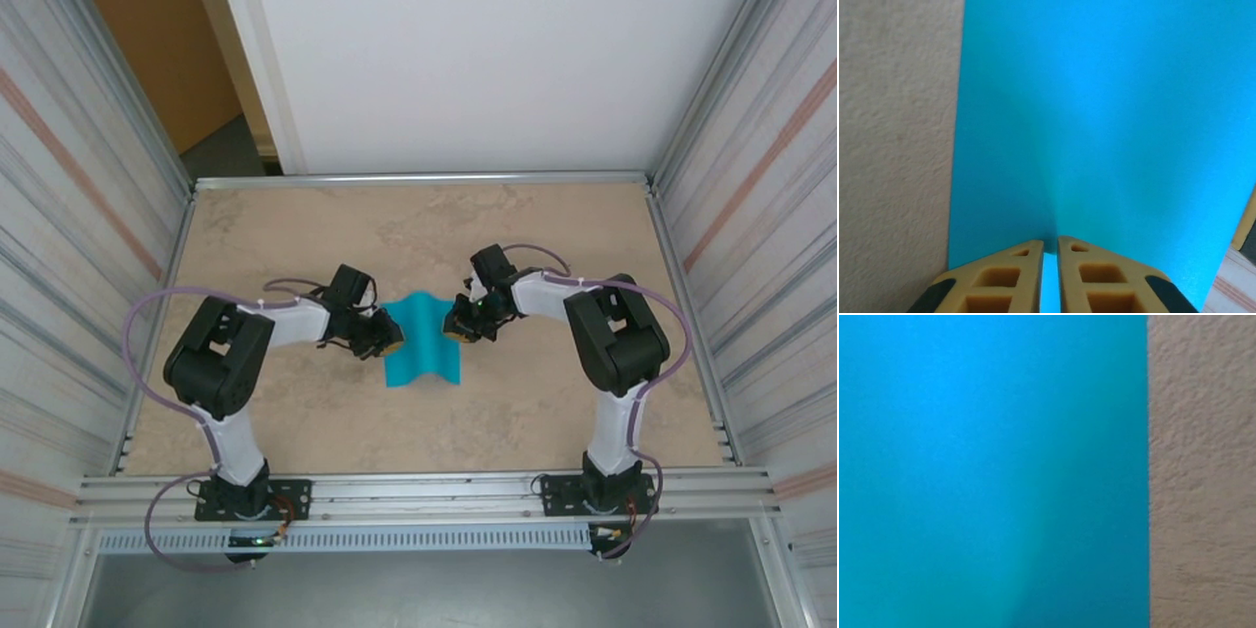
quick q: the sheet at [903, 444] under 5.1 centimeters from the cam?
No

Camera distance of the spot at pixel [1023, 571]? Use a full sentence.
Seen from the camera, the spot at pixel [1023, 571] lies at a depth of 7.8 centimeters.

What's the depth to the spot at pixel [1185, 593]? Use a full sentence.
The depth of the spot at pixel [1185, 593] is 6.5 centimeters.

